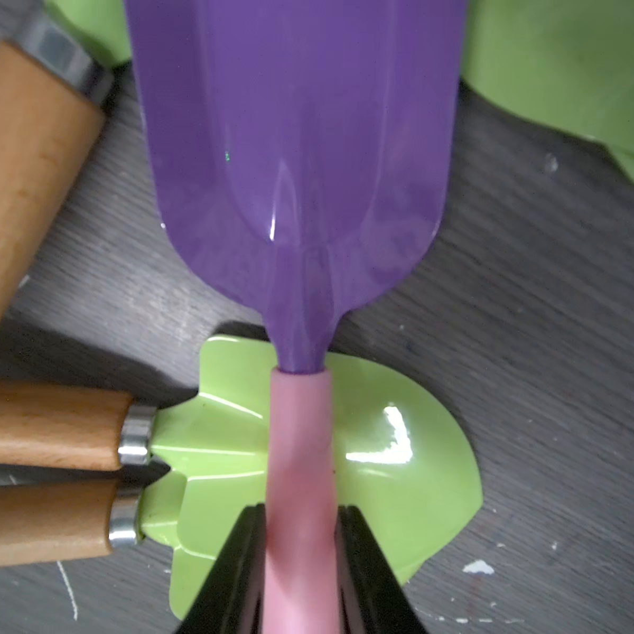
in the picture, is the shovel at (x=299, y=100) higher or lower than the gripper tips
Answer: Higher.
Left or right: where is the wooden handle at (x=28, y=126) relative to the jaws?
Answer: Left.
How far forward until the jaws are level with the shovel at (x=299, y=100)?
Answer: 1.1 inches.
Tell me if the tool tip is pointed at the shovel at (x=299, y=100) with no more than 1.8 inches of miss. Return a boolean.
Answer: False
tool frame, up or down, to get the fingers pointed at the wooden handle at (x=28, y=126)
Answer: Up.
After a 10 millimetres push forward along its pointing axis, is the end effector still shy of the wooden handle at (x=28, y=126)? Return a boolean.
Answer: True
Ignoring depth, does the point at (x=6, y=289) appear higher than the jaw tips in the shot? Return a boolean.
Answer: True.
